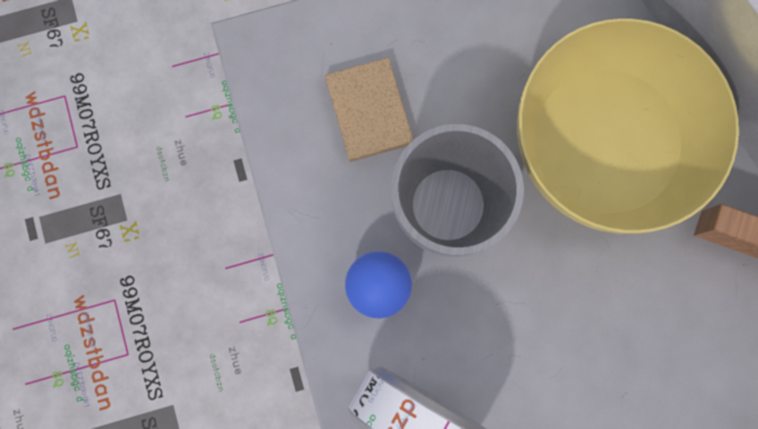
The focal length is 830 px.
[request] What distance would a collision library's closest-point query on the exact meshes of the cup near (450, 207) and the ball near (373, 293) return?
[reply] ~1.5 cm
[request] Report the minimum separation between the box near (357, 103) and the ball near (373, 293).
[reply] ~6.5 cm
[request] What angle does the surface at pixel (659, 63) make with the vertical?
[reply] ~27 degrees
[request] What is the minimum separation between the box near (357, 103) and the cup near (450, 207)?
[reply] ~1.7 cm
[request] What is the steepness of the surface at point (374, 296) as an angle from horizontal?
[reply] ~23 degrees
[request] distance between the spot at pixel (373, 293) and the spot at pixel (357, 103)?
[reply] ~13.3 cm
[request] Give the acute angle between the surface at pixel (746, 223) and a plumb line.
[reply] ~90 degrees
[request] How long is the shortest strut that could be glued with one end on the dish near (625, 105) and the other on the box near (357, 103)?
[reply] ~6.9 cm
